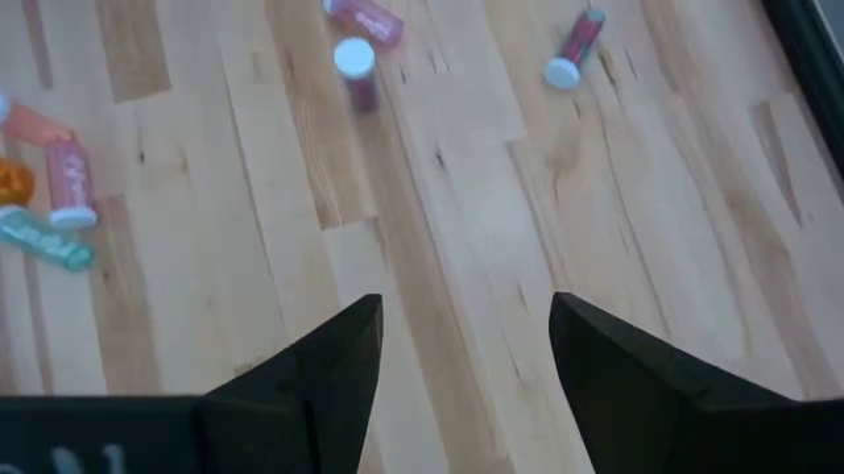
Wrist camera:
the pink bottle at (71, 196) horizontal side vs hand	Left
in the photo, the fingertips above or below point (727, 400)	Above
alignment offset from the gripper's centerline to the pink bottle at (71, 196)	Left by 27.2 cm / down by 2.3 cm
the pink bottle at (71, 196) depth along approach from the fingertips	20.2 cm
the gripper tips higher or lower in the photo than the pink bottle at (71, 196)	Lower
